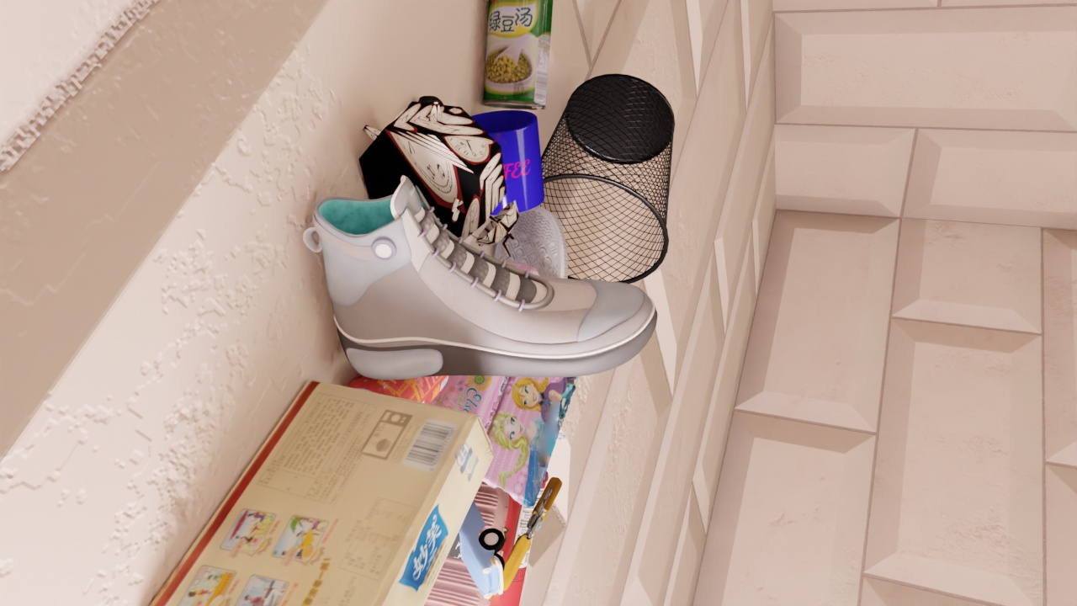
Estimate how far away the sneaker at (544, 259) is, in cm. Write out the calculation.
Edges: (510, 233), (570, 381)
Real span across the view ≈ 18.6 cm
Span in the image = √((570 − 510)² + (381 − 233)²) = 160 px
Focal length ≈ 770 px
Distance = focal length × real span ÷ span in the image = 770 × 18.6 ÷ 160 = 89.5 cm
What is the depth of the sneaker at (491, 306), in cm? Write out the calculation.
Edges: (315, 206), (634, 357)
Real span across the view ≈ 26.7 cm
Span in the image = √((634 − 315)² + (357 − 206)²) = 353 px
Distance = focal length × real span ÷ span in the image = 770 × 26.7 ÷ 353 = 58.2 cm
